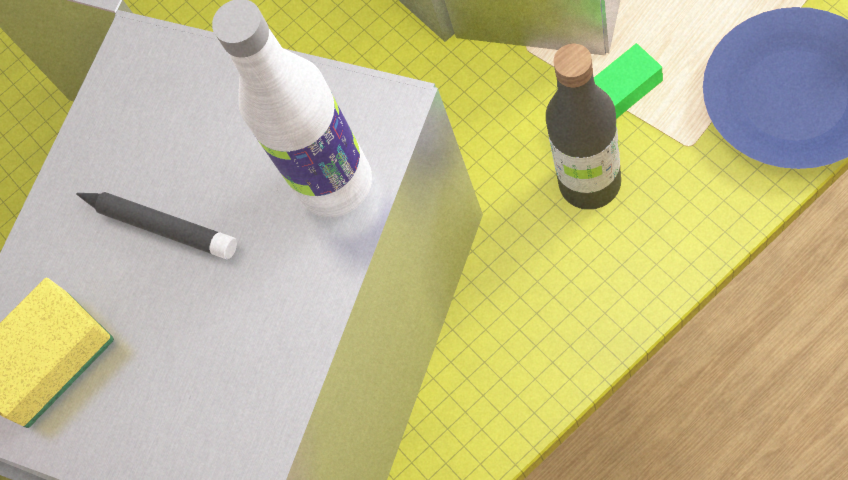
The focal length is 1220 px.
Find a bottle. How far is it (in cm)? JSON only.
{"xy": [583, 132], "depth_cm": 102.6}
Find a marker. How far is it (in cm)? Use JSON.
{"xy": [162, 224], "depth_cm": 93.0}
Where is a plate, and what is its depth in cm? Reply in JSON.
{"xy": [782, 87], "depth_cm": 116.7}
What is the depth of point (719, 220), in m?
1.14
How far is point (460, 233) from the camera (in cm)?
112.2
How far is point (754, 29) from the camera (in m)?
1.18
